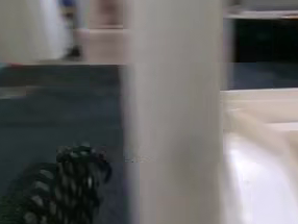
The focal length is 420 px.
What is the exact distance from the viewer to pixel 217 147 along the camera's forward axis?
125 mm

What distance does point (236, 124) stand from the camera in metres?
0.583

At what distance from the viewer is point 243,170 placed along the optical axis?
1.464 feet

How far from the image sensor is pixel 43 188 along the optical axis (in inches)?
2.98

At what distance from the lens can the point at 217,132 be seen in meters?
0.123

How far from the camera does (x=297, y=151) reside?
493 mm

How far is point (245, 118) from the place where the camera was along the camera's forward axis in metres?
0.600
